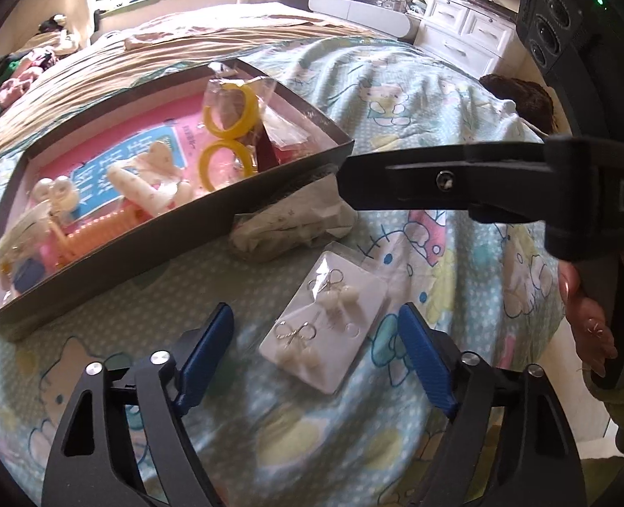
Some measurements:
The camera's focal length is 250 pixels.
Which object has the greater depth, the spot @ (105, 228) or the surface at (379, 129)? The surface at (379, 129)
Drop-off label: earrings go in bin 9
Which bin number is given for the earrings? Bin 9
i need the depth for the spot @ (158, 174)
Give it in inches. 5.1 inches
Please determine how far apart the spot @ (105, 228) and the earring card @ (325, 331) are. Give it in inches. 5.7 inches
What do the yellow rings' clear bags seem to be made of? They seem to be made of thin, clear plastic.
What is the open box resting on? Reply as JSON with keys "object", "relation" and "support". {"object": "open box", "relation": "on", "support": "patterned bed sheet"}
Who's farther from the camera here, the earring card @ (325, 331) or the surface at (485, 272)? The surface at (485, 272)
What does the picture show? A robot gripper is over a bed with a patterned sheet, near a card of earrings and an open box of small accessories.
